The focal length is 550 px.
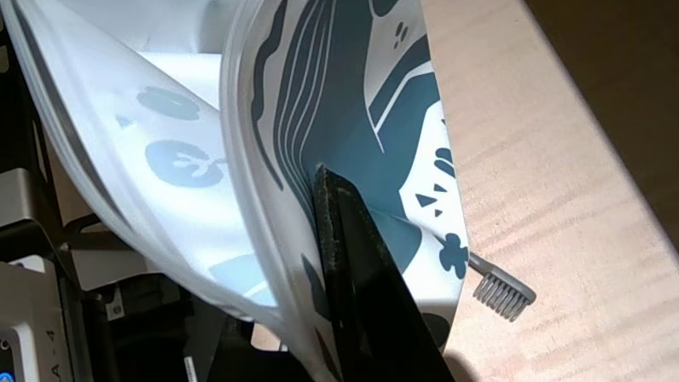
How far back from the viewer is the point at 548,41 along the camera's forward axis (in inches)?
12.40

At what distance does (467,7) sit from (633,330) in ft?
0.614

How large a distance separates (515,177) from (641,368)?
10.1 cm

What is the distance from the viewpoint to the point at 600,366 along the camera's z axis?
0.847 feet

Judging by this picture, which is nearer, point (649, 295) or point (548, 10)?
point (649, 295)

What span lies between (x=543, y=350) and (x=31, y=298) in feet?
1.216

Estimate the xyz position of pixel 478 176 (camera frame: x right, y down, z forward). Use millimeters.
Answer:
(70, -7, 295)

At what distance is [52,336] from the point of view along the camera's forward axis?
0.426m

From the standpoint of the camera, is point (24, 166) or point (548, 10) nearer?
point (548, 10)

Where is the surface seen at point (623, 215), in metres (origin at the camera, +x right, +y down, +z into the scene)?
(0.133, 0.012, 0.282)

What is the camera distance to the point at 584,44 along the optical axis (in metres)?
0.312

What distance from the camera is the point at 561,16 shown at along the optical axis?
1.045 ft

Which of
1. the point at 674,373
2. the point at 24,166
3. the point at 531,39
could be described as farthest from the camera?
the point at 24,166

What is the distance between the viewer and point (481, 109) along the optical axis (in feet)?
1.009

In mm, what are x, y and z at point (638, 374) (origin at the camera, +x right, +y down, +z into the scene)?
(128, 80, 256)

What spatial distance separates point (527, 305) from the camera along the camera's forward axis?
27.1cm

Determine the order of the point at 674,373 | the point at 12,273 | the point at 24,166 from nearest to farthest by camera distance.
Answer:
the point at 674,373 < the point at 12,273 < the point at 24,166

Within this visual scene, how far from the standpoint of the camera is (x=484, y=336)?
26.5 centimetres

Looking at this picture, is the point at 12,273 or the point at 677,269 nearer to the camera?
the point at 677,269

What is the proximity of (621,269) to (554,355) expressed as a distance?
52mm

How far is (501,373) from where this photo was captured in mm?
258

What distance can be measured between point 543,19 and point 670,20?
60 mm
